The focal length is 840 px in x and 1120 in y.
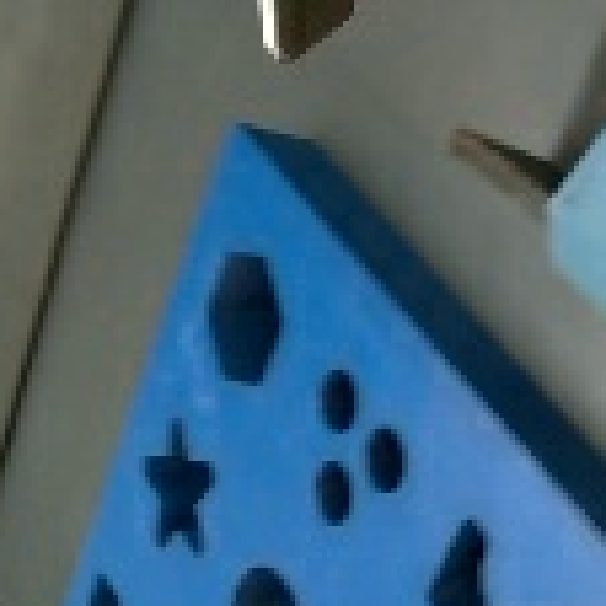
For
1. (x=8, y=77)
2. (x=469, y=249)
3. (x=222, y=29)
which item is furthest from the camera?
(x=8, y=77)

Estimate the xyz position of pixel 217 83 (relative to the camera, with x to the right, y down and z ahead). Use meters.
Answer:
(-0.041, -0.082, 0.433)

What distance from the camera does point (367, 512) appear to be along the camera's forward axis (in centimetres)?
30.9

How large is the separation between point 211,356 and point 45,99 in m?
0.188

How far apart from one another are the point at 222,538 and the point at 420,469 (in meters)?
0.104

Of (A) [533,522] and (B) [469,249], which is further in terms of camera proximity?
(B) [469,249]

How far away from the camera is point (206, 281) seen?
1.196 feet

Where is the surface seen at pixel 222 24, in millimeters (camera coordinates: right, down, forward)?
(-39, -104, 431)

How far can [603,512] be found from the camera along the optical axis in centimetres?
26.4

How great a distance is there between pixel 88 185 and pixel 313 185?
20.0 cm

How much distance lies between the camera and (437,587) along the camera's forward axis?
293 mm

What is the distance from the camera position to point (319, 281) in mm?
324

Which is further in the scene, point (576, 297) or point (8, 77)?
point (8, 77)

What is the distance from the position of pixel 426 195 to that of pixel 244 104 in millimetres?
113

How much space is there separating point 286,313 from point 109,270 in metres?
0.185

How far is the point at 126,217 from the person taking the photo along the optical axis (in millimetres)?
479

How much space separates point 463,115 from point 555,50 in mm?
43

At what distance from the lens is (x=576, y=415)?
0.306 metres

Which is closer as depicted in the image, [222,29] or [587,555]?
[587,555]

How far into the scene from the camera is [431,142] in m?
0.349

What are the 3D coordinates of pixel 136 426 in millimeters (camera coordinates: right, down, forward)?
(-74, 43, 395)

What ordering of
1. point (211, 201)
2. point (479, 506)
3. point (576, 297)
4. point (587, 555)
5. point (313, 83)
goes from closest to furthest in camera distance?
1. point (587, 555)
2. point (479, 506)
3. point (576, 297)
4. point (211, 201)
5. point (313, 83)

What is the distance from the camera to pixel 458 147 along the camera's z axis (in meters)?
0.258
